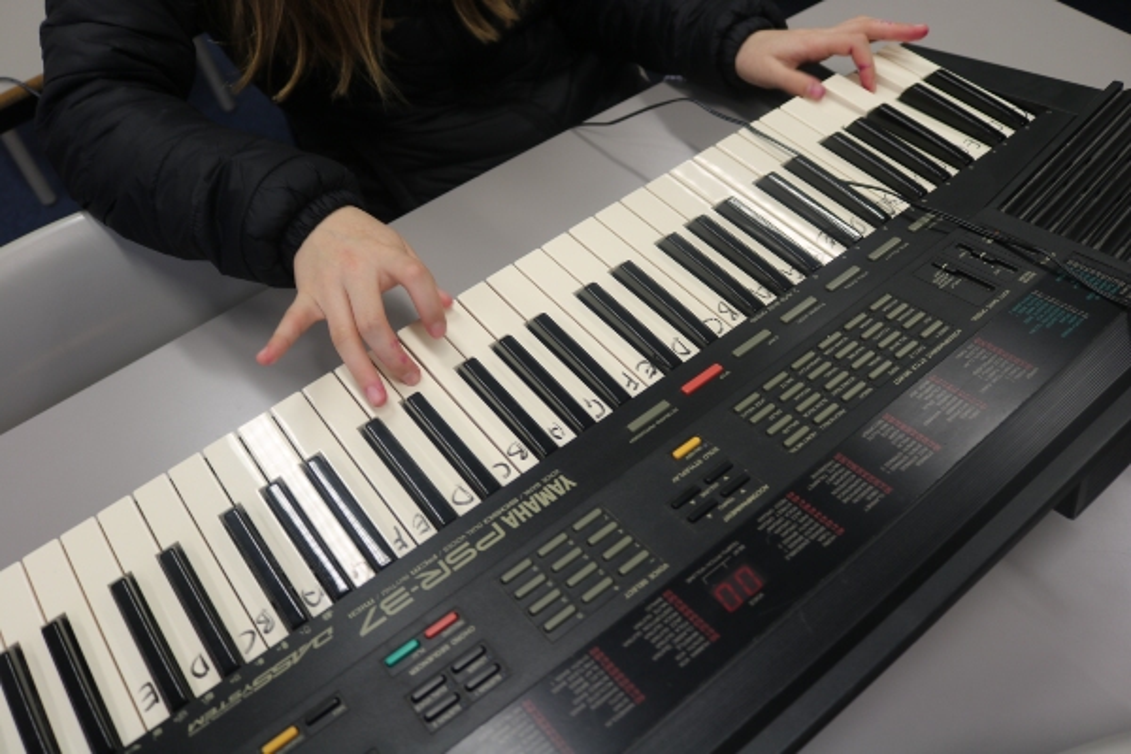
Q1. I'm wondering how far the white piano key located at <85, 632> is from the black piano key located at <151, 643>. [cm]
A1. ~4.2 cm

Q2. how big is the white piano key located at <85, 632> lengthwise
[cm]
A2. ~12.3 cm

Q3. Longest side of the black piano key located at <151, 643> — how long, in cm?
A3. ~8.0 cm

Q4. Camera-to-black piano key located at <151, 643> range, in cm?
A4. ~72.0 cm

